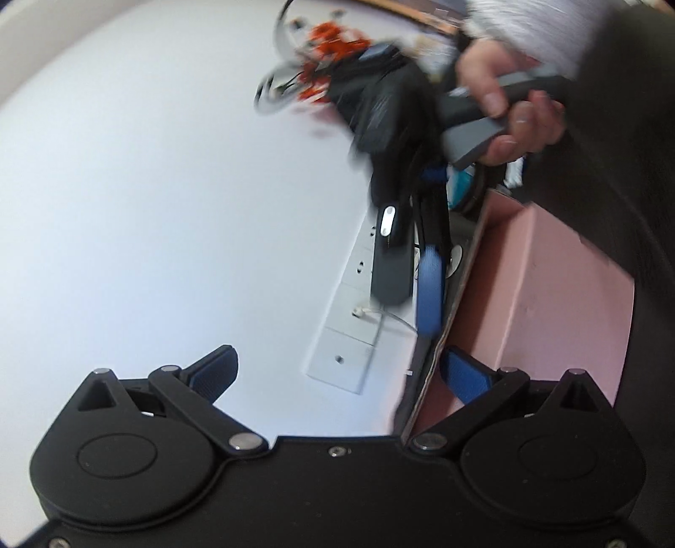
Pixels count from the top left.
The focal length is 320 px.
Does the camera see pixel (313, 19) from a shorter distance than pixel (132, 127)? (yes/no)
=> no
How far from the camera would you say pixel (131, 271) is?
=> about 48.0 centimetres
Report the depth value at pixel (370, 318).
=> about 52.7 centimetres
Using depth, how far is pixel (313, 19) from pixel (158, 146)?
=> about 89.2 centimetres
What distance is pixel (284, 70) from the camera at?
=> about 77.6 centimetres
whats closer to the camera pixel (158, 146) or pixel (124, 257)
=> pixel (124, 257)
